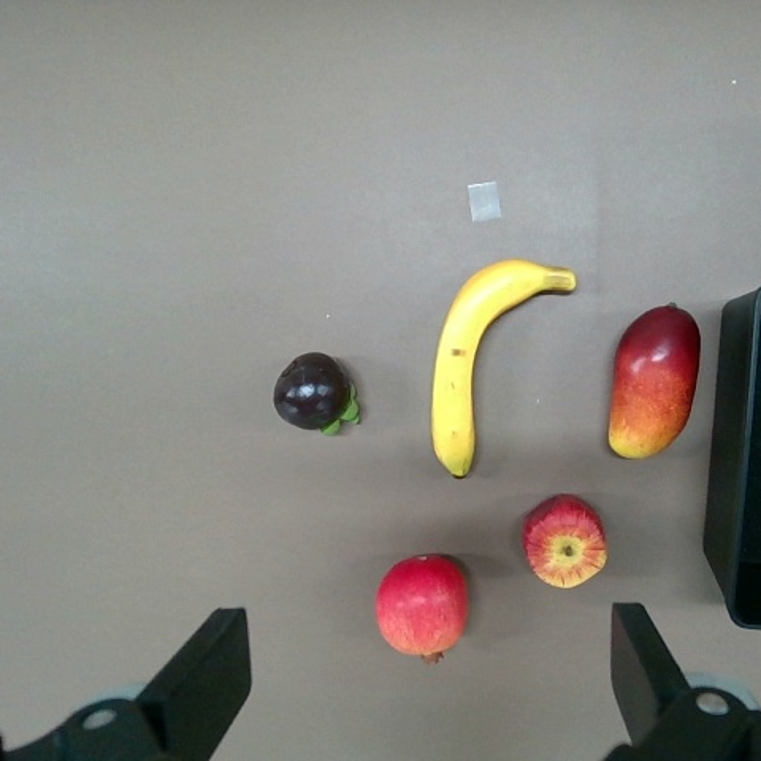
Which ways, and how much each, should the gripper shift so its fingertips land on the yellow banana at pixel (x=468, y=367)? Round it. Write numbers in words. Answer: right: one centimetre; up: five centimetres; forward: thirty-two centimetres
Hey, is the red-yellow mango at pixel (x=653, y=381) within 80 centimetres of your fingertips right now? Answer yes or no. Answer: yes
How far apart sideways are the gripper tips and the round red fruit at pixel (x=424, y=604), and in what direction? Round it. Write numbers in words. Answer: left: three centimetres
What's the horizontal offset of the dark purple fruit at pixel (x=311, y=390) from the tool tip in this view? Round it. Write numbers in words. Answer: left: eleven centimetres
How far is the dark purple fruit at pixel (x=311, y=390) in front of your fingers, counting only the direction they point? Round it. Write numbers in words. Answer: thirty-one centimetres
